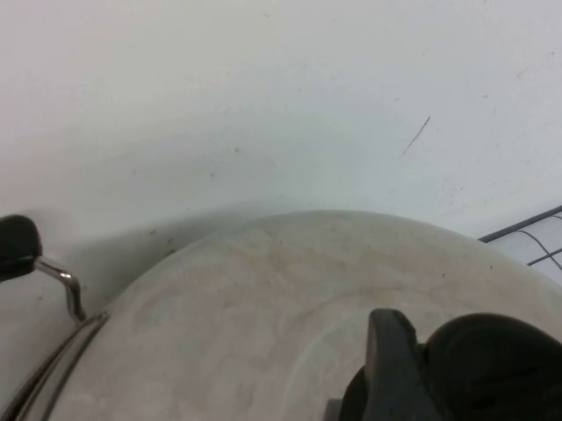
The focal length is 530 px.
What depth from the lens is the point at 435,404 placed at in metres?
0.08

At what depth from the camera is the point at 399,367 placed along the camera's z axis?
0.09m

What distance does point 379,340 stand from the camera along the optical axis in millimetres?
97

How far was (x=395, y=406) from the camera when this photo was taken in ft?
0.25

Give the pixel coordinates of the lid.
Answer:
(281, 307)

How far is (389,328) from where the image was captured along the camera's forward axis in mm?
101
